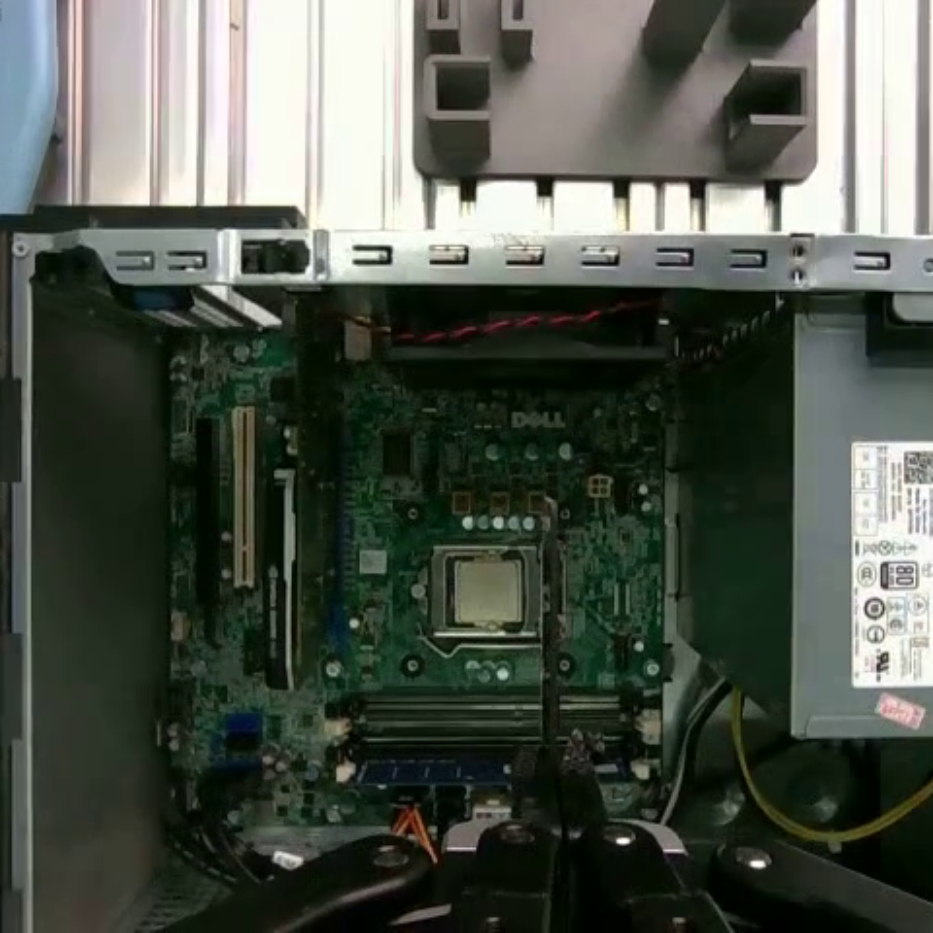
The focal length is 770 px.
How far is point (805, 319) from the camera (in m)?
0.241
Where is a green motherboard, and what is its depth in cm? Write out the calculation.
Pixel: (444, 486)
Opposite edges: (171, 577), (661, 583)
Apparent size = sqrt((661 - 171)^2 + (583 - 577)^2) = 490 px
Physical size ≈ 24.2 cm
Distance = focal length * physical size / apparent size = 770 * 24.2 / 490 = 38.0 cm
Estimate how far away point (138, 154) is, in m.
0.389
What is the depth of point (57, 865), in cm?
26.3
